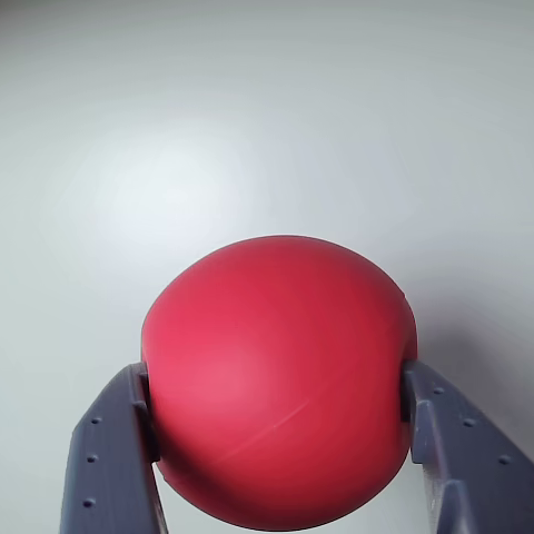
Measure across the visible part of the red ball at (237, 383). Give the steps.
True size ≈ 5.1 cm
Endpoints: (150, 383), (398, 383)
Size in the image = 398 - 150 = 248 px
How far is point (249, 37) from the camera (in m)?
0.25
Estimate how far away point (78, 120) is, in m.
0.25
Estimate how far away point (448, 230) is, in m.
0.25
